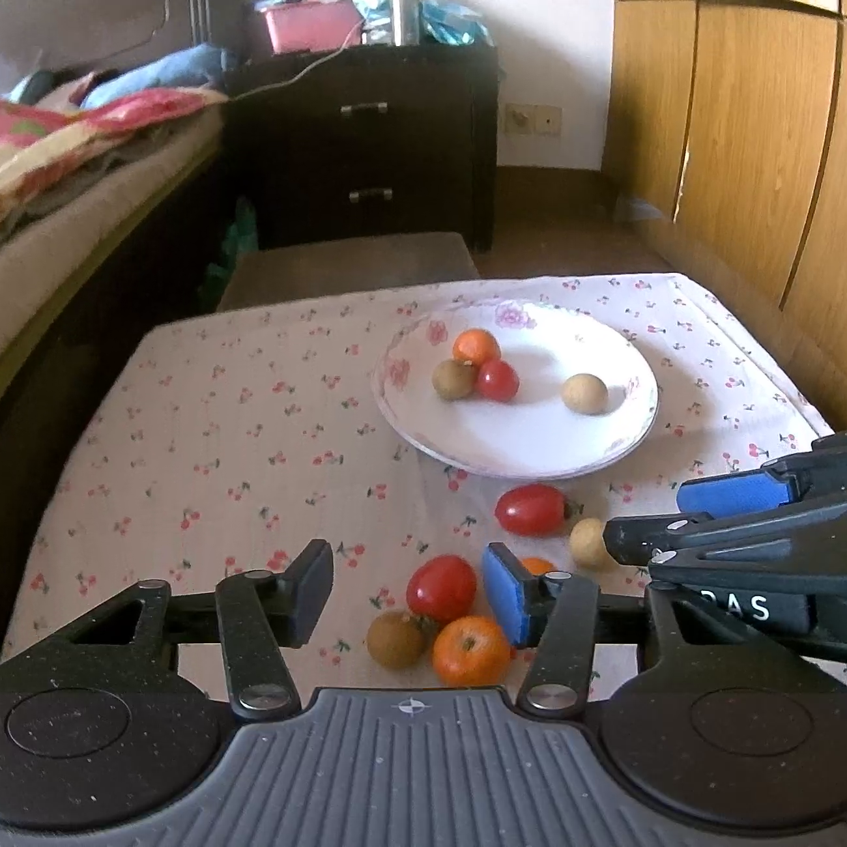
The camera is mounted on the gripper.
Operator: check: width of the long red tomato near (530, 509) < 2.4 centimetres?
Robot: no
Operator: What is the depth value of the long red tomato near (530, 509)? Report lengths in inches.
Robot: about 9.7 inches
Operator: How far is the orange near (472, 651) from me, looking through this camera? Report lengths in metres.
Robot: about 0.192 metres
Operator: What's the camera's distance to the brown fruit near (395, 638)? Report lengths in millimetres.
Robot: about 200 millimetres
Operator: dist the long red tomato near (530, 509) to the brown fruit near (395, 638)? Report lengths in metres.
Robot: about 0.096 metres
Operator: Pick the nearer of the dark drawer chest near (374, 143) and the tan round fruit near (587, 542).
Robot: the tan round fruit
